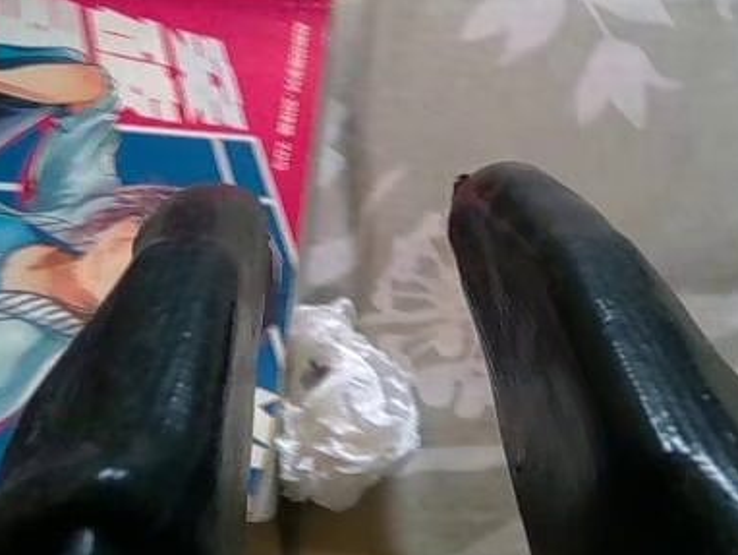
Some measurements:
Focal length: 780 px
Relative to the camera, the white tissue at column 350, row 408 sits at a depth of 18 centimeters.
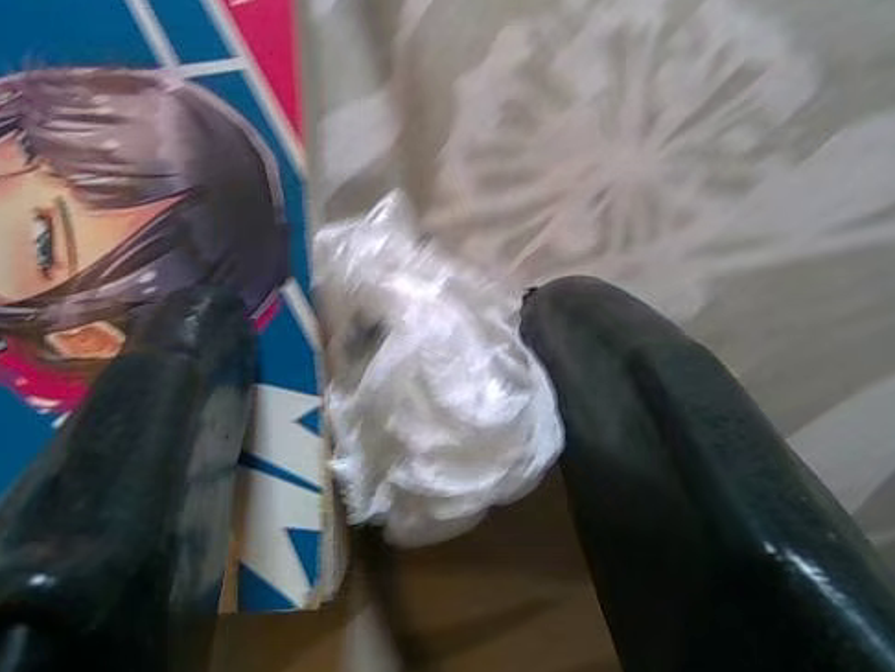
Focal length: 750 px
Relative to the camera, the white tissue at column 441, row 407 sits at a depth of 9 centimeters.
